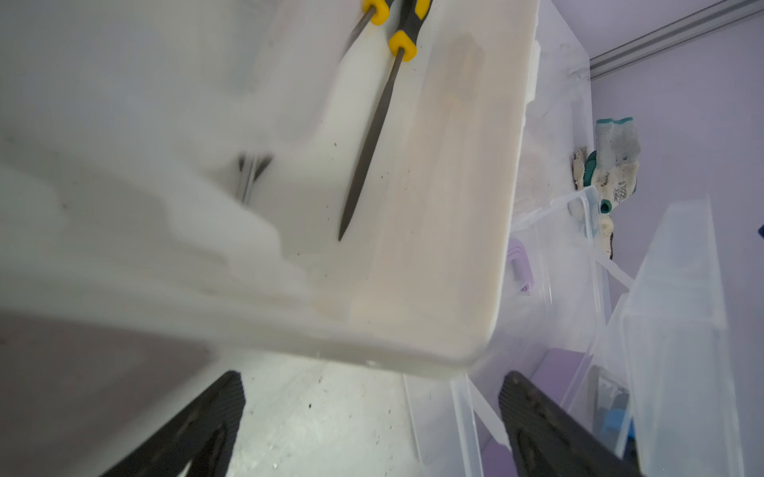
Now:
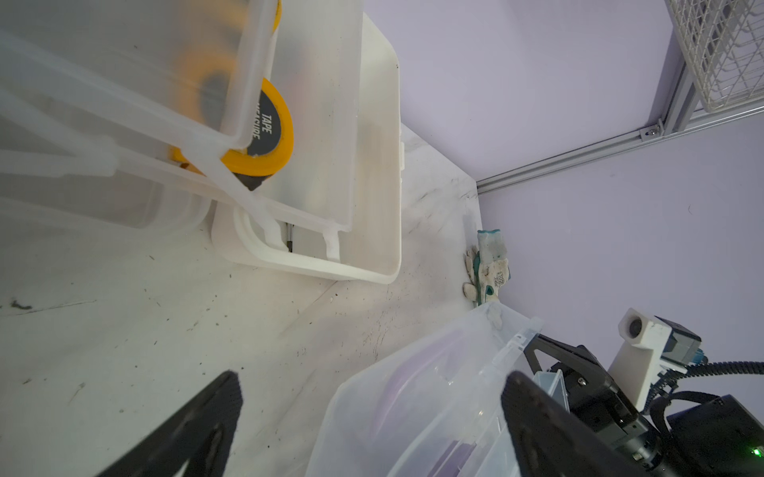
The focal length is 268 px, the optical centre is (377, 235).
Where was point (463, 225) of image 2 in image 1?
[571, 115]
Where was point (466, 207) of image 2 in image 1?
[576, 90]
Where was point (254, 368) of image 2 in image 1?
[277, 282]
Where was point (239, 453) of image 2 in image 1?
[261, 410]
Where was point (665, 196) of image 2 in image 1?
out of view
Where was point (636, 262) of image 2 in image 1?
out of view
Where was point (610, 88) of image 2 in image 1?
out of view
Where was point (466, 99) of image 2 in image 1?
out of view
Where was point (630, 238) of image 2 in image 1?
out of view
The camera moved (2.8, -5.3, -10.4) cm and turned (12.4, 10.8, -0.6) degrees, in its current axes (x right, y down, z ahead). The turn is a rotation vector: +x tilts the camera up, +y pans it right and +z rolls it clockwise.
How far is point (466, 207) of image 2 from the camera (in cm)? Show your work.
Match in image 1: (576, 90)
Lens distortion: small, but non-square pixels can throw off triangulation
Estimated depth ~ 64.4 cm
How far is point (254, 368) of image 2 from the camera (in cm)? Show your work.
Match in image 1: (277, 282)
Lens distortion: small, but non-square pixels can throw off triangulation
Estimated depth ~ 20.8 cm
